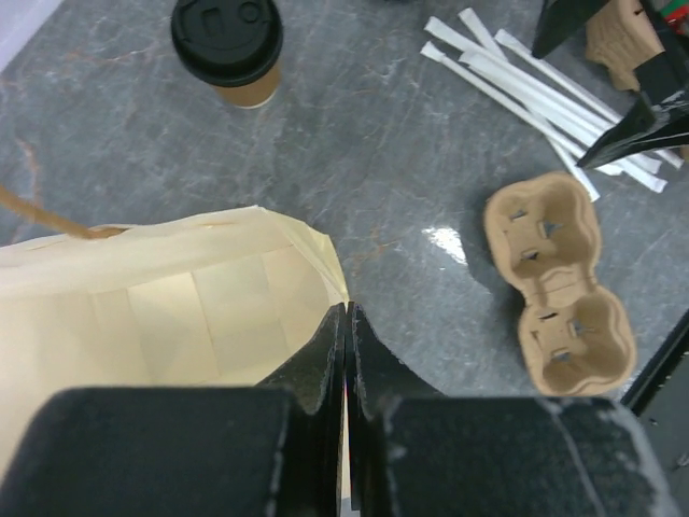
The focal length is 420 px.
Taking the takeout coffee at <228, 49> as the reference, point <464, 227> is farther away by 11.1 centimetres.
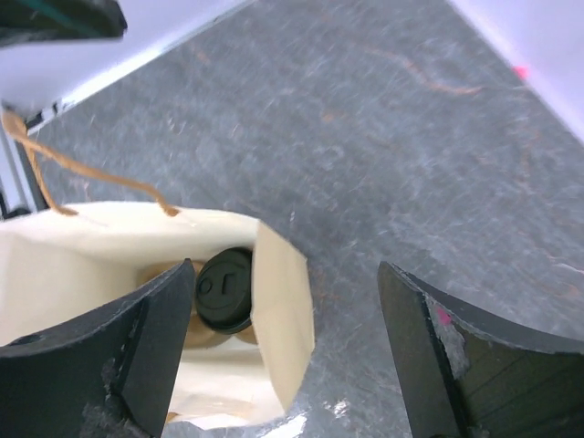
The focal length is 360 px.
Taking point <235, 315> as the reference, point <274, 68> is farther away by 22.6 centimetres.
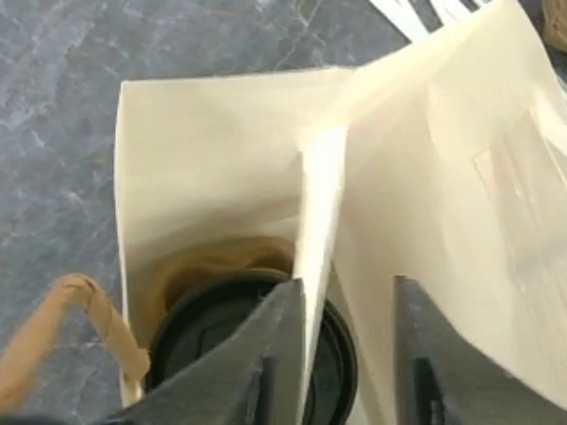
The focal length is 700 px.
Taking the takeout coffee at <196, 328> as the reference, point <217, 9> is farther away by 19.1 centimetres.
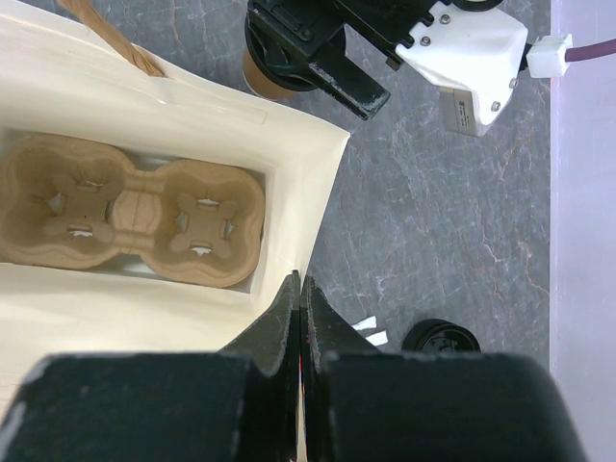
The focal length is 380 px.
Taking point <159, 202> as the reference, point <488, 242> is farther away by 20.6 centimetres.
